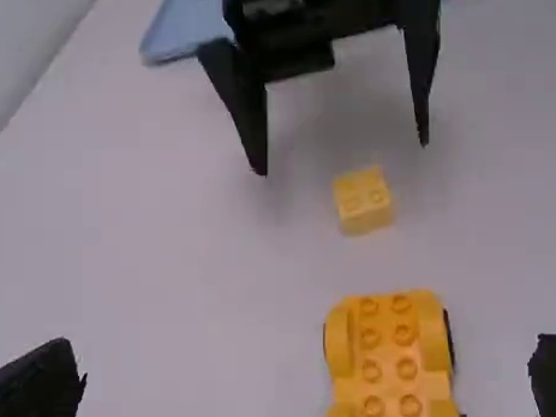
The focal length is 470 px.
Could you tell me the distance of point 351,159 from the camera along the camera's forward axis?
33.6 cm

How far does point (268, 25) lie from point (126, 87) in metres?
0.287

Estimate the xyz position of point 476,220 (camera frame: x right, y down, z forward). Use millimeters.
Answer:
(117, 7, 270)

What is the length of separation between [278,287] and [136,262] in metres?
0.114

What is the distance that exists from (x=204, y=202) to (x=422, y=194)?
6.27 inches

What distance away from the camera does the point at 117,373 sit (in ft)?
0.934

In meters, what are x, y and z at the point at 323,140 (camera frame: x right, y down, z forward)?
(0.035, -0.053, 0.359)

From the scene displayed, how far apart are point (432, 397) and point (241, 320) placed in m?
0.120

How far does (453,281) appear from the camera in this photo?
0.823ft

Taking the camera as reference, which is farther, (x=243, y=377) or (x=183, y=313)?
(x=183, y=313)

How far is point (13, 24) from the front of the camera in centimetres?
61.3

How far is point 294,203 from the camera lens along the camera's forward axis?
326 millimetres

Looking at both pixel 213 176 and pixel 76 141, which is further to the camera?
pixel 76 141

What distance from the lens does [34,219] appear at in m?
0.414

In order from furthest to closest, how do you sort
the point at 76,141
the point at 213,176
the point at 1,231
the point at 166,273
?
the point at 76,141
the point at 1,231
the point at 213,176
the point at 166,273

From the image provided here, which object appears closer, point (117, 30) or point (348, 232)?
point (348, 232)

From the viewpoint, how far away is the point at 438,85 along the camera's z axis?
357 mm

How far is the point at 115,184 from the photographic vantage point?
409 millimetres

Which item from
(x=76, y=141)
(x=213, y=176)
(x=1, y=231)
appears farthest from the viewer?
(x=76, y=141)

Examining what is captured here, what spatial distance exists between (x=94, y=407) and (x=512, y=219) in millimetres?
262

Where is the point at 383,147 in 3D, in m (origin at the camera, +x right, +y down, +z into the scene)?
(0.076, -0.044, 0.333)

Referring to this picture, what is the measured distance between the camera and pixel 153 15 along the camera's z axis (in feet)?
2.059

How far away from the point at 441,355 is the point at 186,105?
1.106ft
